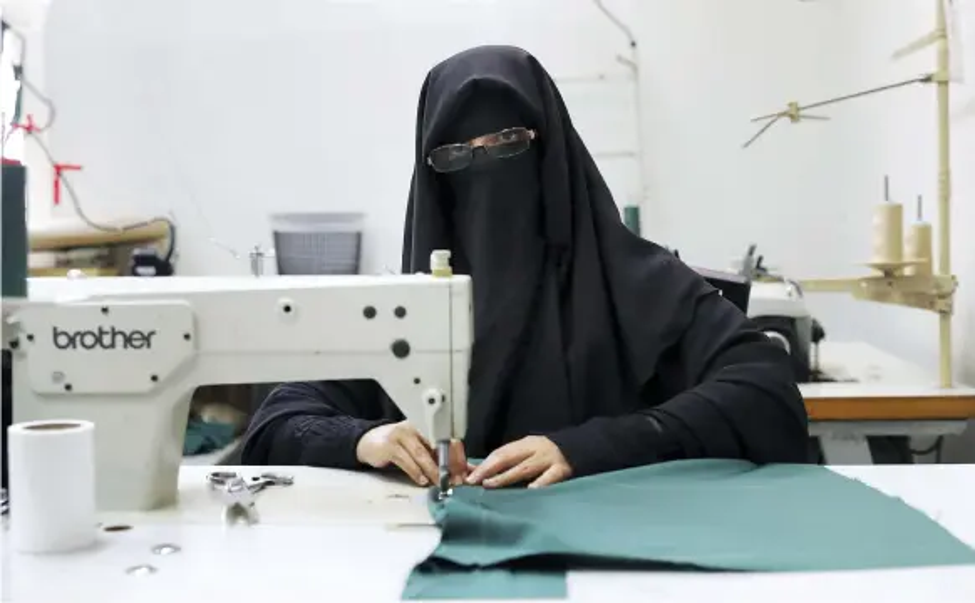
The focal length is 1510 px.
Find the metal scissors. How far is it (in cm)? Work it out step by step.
Position in the image: (253, 484)
Opposite edges: (206, 479), (294, 481)
Span in pixels = sqrt((294 - 206)^2 + (481 - 479)^2) = 88 px
Actual span ≈ 9.4 cm
Depth = focal length * actual span / span in pixels = 1510 * 9.4 / 88 = 161.3 cm
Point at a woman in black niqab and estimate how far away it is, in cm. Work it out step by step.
Position in the image: (555, 309)
Opposite edges: (414, 193), (801, 459)
Span in pixels = sqrt((801 - 414)^2 + (459 - 193)^2) = 470 px
Actual span ≈ 58.5 cm
Depth = focal length * actual span / span in pixels = 1510 * 58.5 / 470 = 187.9 cm
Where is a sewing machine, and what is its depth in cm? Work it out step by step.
Position in the image: (230, 344)
Opposite edges: (15, 377), (471, 334)
Span in pixels = sqrt((471 - 15)^2 + (377 - 334)^2) = 458 px
Actual span ≈ 46.9 cm
Depth = focal length * actual span / span in pixels = 1510 * 46.9 / 458 = 154.6 cm
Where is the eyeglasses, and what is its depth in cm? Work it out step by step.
Position in the image: (484, 143)
Opposite edges: (428, 163), (536, 134)
Span in pixels = sqrt((536 - 428)^2 + (163 - 134)^2) = 112 px
Actual span ≈ 13.7 cm
Depth = focal length * actual span / span in pixels = 1510 * 13.7 / 112 = 184.7 cm
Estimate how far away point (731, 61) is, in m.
3.791
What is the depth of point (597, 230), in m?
1.931
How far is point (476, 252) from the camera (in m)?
1.886
